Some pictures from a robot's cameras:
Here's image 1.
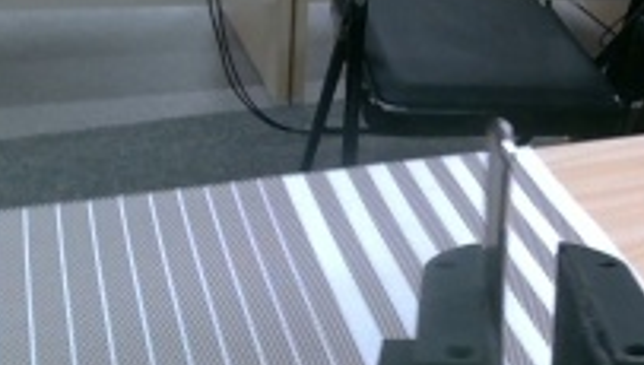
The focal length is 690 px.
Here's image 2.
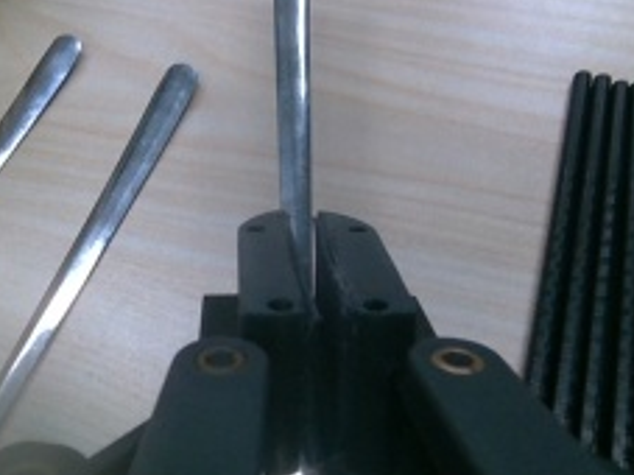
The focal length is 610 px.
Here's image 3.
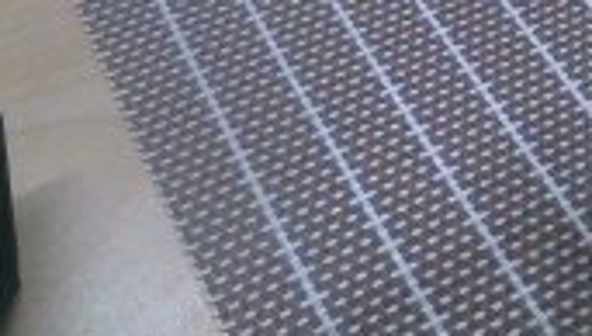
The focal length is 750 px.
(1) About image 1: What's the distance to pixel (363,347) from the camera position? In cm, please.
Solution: 27.5 cm
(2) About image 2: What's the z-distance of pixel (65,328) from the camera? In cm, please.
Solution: 13.5 cm
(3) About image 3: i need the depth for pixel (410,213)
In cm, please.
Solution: 10.8 cm
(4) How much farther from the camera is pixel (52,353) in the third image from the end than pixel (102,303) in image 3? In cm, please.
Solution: 16.8 cm
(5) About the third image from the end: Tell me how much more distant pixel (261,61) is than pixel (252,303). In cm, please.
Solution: 133.3 cm
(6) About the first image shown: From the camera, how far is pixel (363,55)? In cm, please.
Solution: 92.7 cm
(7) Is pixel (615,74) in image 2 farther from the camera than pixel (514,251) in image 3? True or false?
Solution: True
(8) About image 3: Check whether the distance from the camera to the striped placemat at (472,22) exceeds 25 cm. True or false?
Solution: False
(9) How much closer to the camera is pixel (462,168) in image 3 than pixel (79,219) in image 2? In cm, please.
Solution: 3.8 cm
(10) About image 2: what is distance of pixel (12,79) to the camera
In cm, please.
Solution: 17.2 cm
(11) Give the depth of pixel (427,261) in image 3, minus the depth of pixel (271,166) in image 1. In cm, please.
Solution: -131.1 cm
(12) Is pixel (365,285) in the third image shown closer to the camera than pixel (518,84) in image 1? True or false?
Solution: True
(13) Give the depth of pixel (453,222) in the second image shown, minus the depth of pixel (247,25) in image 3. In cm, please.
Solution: 3.3 cm
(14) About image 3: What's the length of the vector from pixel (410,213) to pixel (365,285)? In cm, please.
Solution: 1.3 cm
